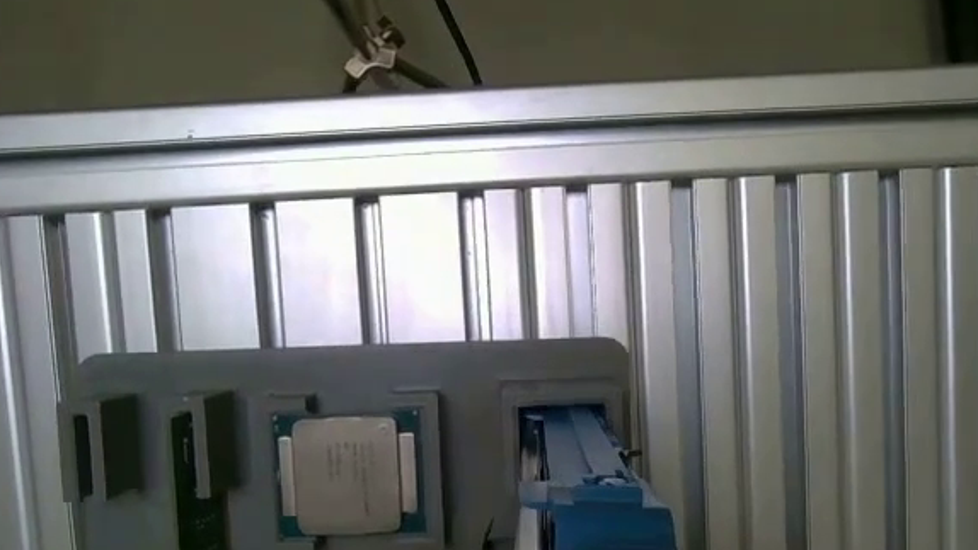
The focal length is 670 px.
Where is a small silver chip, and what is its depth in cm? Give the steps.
Pixel: (343, 455)
Edges: (344, 418), (349, 534)
Size in the image = √((349 − 344)² + (534 − 418)²) = 116 px
Physical size ≈ 4.2 cm
Distance = focal length × physical size / size in the image = 670 × 4.2 / 116 = 24.3 cm
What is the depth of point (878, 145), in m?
0.26
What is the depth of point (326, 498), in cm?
23.6
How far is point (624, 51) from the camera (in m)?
1.01
